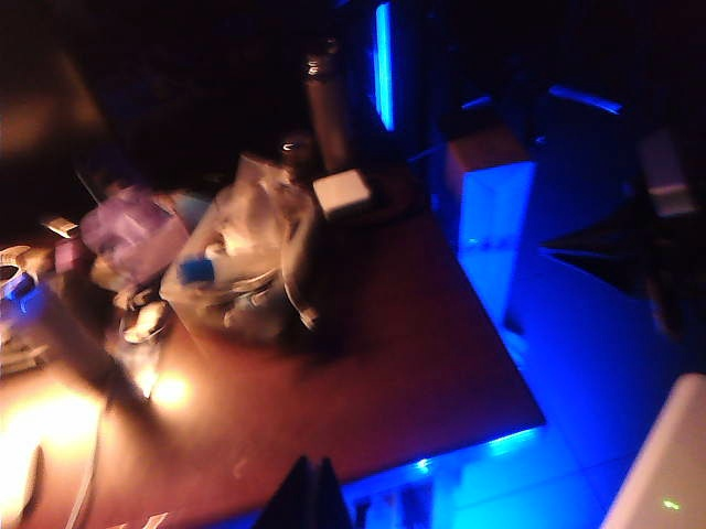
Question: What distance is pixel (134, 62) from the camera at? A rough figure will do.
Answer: 102 cm

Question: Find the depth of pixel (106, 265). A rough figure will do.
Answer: 78 cm

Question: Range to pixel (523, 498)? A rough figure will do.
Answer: 126 cm

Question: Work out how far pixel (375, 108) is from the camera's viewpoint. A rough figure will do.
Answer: 103 cm

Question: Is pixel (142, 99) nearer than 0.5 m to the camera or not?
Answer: no

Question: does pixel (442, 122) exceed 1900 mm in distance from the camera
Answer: no

